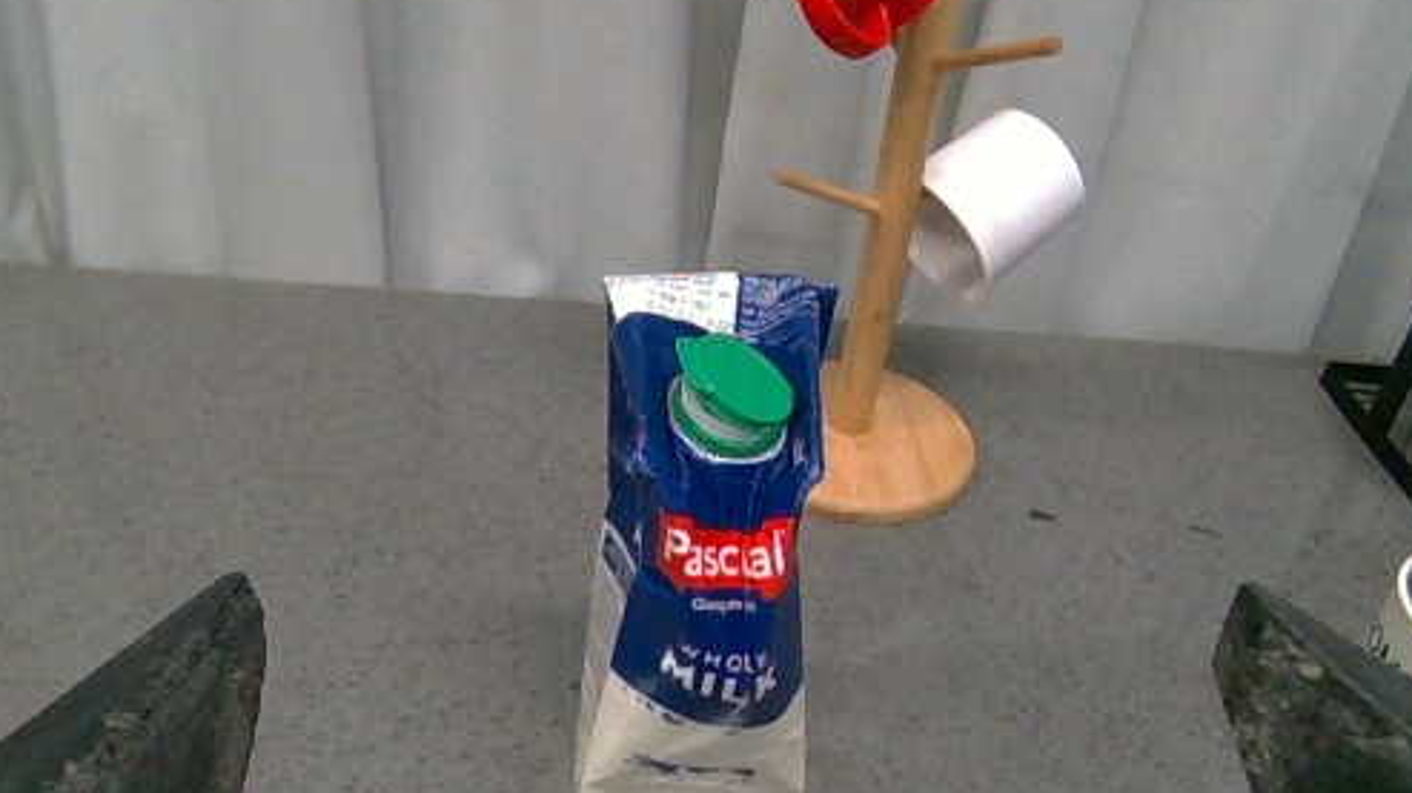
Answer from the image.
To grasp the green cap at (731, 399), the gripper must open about 3.0 cm.
